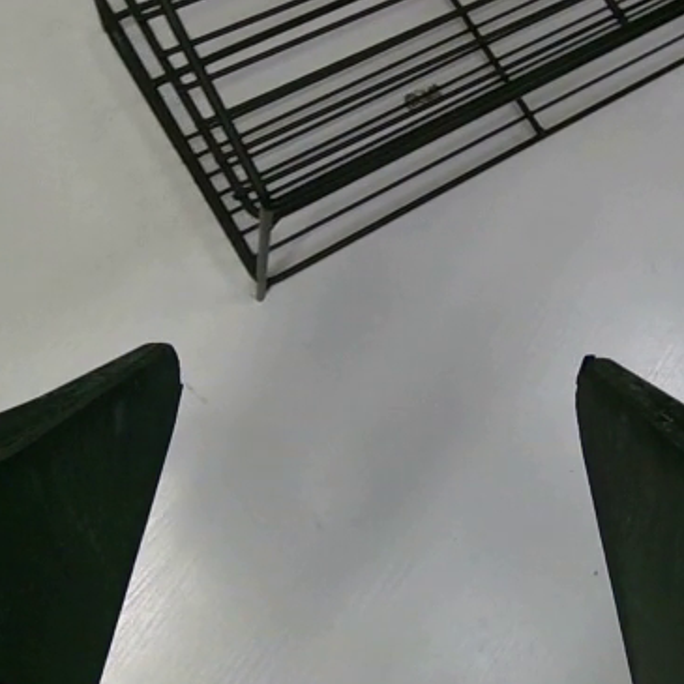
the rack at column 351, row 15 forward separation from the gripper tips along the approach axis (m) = 0.371
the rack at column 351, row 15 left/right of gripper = left
